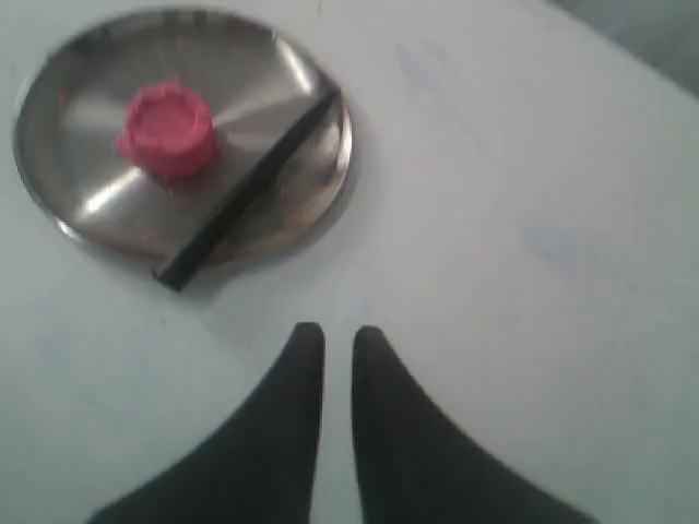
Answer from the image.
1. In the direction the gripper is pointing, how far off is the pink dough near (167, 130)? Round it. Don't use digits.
thirty-five centimetres
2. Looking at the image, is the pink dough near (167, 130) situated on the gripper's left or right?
left
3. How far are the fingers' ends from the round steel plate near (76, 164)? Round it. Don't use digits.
forty-three centimetres
